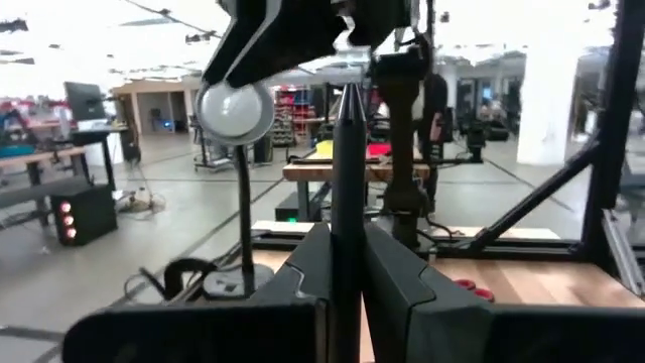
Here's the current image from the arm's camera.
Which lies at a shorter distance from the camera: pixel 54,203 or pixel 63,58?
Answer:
The closer one is pixel 54,203.
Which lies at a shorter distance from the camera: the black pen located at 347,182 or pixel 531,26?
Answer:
The closer one is the black pen located at 347,182.
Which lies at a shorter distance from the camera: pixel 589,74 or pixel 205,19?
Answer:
The closer one is pixel 589,74.
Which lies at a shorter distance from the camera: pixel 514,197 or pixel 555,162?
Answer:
The closer one is pixel 514,197.
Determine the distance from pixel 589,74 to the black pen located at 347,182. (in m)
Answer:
I'd say 5.59 m.
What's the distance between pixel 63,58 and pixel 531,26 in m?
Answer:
About 6.48 m apart.
